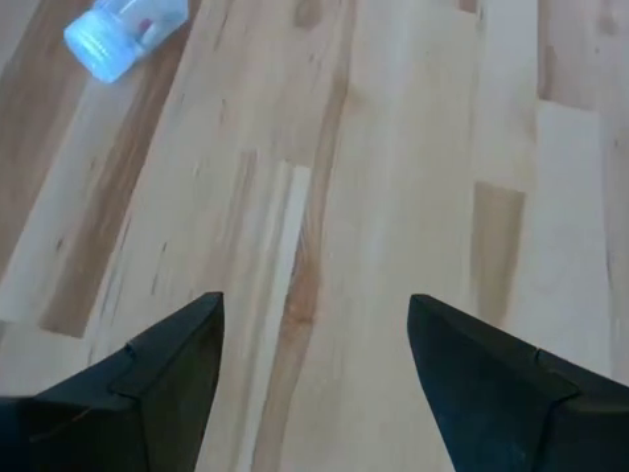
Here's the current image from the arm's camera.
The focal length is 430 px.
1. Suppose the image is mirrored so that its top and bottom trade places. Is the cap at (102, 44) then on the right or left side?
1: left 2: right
1: left
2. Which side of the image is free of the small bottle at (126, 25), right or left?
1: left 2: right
2: right
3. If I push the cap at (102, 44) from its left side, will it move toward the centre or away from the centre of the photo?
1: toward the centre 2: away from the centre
1: toward the centre
